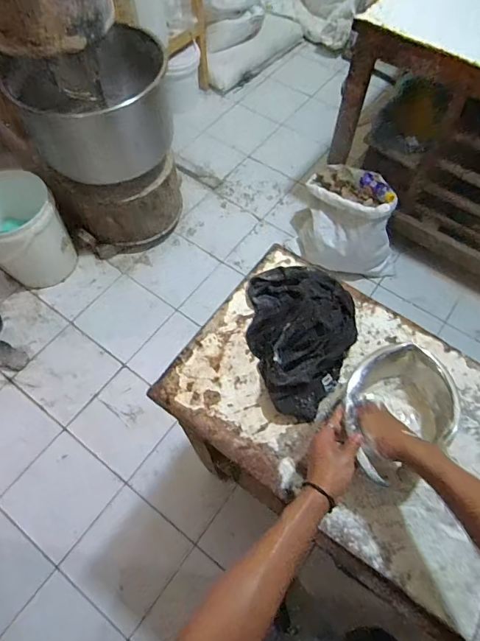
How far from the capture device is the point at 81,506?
51.91 inches

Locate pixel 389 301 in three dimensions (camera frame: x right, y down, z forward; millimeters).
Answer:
(607, -76, 1678)

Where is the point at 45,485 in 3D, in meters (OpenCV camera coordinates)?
(-0.630, 0.533, 1.333)

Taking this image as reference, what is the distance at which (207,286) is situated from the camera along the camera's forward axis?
1696 mm

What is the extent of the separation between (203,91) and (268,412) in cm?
197.4

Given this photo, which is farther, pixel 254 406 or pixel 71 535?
pixel 71 535

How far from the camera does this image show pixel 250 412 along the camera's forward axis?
2.237 ft

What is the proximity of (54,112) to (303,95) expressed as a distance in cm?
137.6

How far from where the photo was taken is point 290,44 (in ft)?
7.614

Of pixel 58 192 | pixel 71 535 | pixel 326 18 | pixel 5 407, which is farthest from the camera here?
pixel 326 18

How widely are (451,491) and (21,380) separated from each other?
1.445m

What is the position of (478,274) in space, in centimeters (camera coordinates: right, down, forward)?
(94.6, -18.3, 163.5)

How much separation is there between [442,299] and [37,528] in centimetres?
163.8

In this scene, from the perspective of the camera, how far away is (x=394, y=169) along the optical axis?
1.557m

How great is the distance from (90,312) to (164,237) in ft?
1.457

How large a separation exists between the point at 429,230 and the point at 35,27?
147.0cm

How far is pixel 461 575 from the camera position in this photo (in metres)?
0.574

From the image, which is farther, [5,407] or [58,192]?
[58,192]

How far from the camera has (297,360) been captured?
66.3cm

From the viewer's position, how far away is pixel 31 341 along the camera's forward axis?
1.550m

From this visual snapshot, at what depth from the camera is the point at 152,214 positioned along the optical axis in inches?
63.92

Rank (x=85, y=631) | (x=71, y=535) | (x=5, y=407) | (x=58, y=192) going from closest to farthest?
(x=85, y=631) < (x=71, y=535) < (x=5, y=407) < (x=58, y=192)

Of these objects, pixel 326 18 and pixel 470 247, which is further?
pixel 326 18
